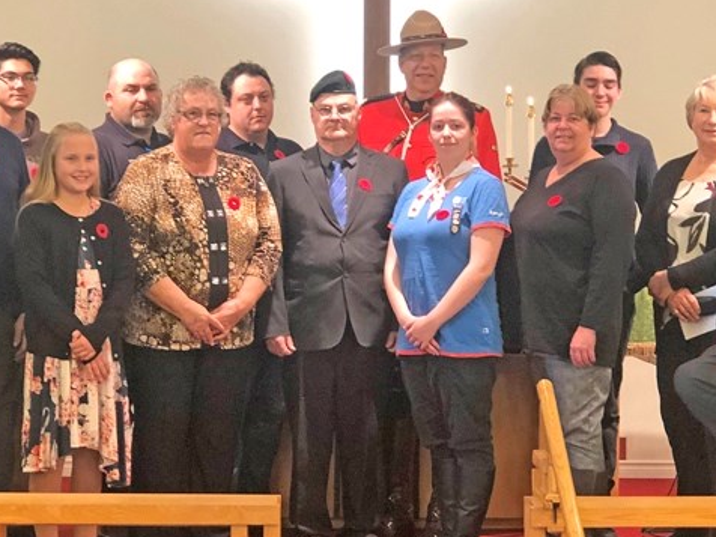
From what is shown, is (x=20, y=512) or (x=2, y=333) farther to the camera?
(x=2, y=333)

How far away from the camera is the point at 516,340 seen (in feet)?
16.1

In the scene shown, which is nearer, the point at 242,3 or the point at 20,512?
the point at 20,512

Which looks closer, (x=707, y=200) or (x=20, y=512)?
(x=20, y=512)

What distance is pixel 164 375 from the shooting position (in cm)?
461

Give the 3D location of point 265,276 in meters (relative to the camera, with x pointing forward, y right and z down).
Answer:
(4.69, -0.30, 0.02)

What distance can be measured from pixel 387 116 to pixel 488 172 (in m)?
0.53

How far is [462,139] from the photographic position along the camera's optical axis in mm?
4644

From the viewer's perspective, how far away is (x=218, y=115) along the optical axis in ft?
15.3

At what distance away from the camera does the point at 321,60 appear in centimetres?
553

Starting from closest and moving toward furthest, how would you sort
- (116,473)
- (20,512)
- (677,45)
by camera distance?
(20,512), (116,473), (677,45)

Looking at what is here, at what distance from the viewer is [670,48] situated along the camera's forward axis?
5253 millimetres

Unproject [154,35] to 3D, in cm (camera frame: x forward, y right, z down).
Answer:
(534, -74, -85)

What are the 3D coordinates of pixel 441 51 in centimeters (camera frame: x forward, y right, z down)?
(509, 29, -75)

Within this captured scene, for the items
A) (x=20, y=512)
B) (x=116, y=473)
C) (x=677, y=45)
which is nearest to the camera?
(x=20, y=512)

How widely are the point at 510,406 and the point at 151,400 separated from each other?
1.30m

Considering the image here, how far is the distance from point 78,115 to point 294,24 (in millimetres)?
893

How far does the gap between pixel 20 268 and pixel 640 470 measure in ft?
8.53

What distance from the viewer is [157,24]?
5337mm

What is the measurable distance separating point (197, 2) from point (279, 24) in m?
0.31

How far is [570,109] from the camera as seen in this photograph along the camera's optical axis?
461 cm

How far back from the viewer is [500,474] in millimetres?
5143

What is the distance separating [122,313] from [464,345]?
1078 millimetres
